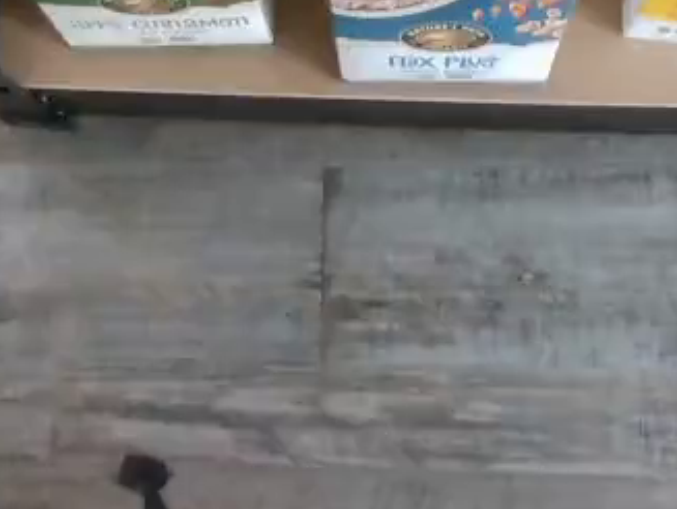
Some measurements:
What distance is the spot at pixel (466, 385) from the camera at (cm)? No need to be exact. Spell it out.
Eighty-two centimetres
What distance is the spot at pixel (59, 505) from the camera at (cm)? No need to be exact. Spell it out.
Eighty-three centimetres
Check whether the distance from the camera to the spot at pixel (148, 94) exceeds 200 centimetres. True or false?
False
Let me know the depth of the spot at pixel (98, 485). (in cm) No need to be exact. Spell it out.
Eighty-three centimetres
